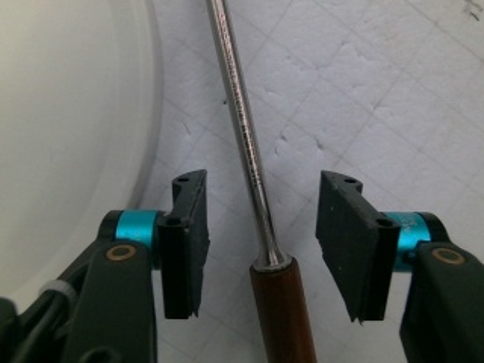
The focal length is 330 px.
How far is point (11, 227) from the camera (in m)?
0.113
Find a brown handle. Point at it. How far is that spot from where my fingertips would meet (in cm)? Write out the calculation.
Where the fingertips would meet: at (259, 202), depth ≈ 11.4 cm
Brown handle: at (279, 295), depth ≈ 10.8 cm
Forward = object depth - fingertip depth = 10.8 - 11.4 = -0.6 cm
Right of the fingertips ≈ 0.6 cm
Down from the fingertips ≈ 3.0 cm
Distance = √(forward² + right² + down²) = √((-0.6)² + 0.6² + 3.0²) = 3.1 cm
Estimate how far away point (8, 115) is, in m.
0.109
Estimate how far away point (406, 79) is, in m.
0.119
